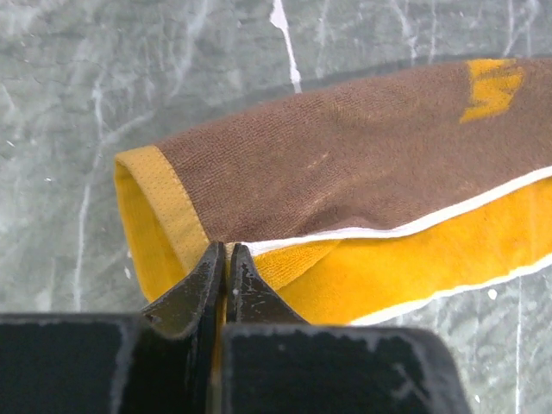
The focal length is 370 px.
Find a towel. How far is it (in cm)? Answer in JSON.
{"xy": [408, 185], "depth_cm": 21.2}
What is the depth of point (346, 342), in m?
0.03
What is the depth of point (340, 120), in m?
0.20
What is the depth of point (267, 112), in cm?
18.5
